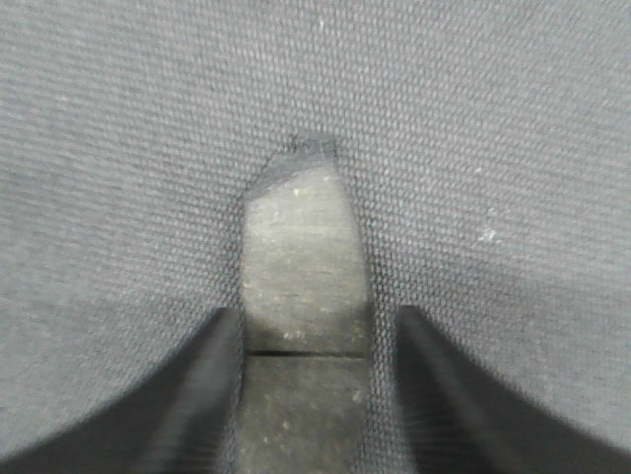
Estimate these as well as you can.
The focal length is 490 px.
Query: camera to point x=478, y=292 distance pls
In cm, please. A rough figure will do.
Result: approximately 15 cm
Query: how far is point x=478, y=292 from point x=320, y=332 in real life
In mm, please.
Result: approximately 52 mm
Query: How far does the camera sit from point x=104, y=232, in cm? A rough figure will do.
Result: approximately 15 cm
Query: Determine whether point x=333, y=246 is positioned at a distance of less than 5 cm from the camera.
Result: no
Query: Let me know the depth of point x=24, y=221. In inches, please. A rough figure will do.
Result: approximately 6 in
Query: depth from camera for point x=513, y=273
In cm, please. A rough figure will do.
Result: approximately 15 cm
